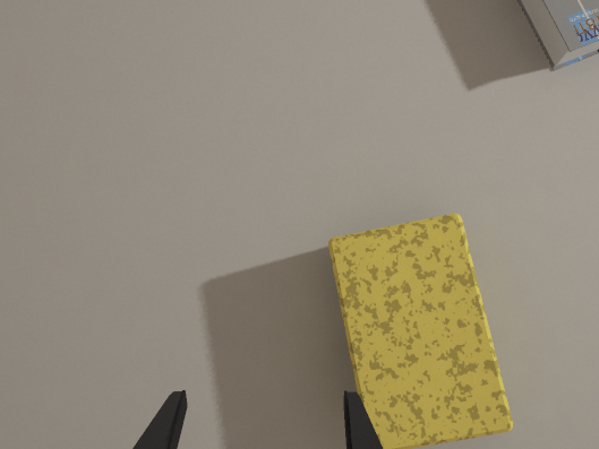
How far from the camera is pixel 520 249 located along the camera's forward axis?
0.31 meters

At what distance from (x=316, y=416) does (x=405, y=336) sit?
7.4 centimetres

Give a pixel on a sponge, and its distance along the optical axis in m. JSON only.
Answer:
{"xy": [419, 334], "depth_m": 0.276}

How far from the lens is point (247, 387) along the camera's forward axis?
318mm

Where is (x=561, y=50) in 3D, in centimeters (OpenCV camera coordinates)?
(14.6, -9.7, 30.9)

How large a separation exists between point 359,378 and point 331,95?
0.536 feet

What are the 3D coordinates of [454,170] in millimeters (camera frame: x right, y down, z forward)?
(89, -31, 322)

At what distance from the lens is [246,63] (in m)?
0.34

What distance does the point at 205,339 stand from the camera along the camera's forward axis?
324 millimetres

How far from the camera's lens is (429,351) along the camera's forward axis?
0.902 feet

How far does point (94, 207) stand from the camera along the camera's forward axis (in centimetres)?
34.1

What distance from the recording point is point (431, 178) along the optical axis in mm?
323

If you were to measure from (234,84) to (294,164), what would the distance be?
6.4 centimetres

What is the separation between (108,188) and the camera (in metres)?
0.34
